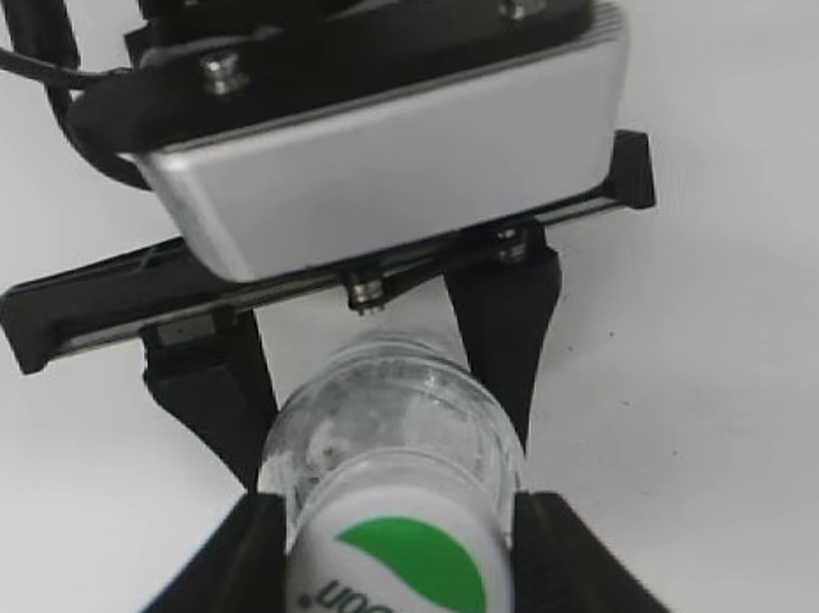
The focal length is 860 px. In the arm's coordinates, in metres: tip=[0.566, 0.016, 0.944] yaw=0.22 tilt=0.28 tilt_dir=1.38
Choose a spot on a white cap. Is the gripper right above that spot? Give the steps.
White cap: pixel (399, 573)
Where the gripper would land: (402, 559)
Error right in the picture ≈ -0.002 m
Error up in the picture ≈ 0.002 m
Picture right, in the arm's axes = (cos(yaw), sin(yaw)) = (cos(0.22), sin(0.22)) = (0.976, 0.218)
Picture up, in the arm's axes = (-sin(yaw), cos(yaw)) = (-0.218, 0.976)
Move = error right × picture right + error up × picture up = -0.002 × (0.976, 0.218) + 0.002 × (-0.218, 0.976) = (-0.002, 0.002) m
Target = tip + move = (0.566, 0.016) + (-0.002, 0.002) = (0.564, 0.018) m
Length of the move = √((-0.002)² + 0.002²) = 0.003 m
Lined up (within 0.02 m)? 0.003 < 0.02, so yes
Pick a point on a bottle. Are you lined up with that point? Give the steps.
Bottle: pixel (392, 455)
Where the gripper would land: (402, 559)
Error right in the picture ≈ -0.002 m
Error up in the picture ≈ 0.015 m
Picture right, in the arm's axes = (cos(yaw), sin(yaw)) = (cos(0.22), sin(0.22)) = (0.976, 0.218)
Picture up, in the arm's axes = (-sin(yaw), cos(yaw)) = (-0.218, 0.976)
Move = error right × picture right + error up × picture up = -0.002 × (0.976, 0.218) + 0.015 × (-0.218, 0.976) = (-0.005, 0.014) m
Target = tip + move = (0.566, 0.016) + (-0.005, 0.014) = (0.561, 0.030) m
Length of the move = √((-0.005)² + 0.014²) = 0.015 m
Lined up (within 0.02 m)? 0.015 < 0.02, so yes
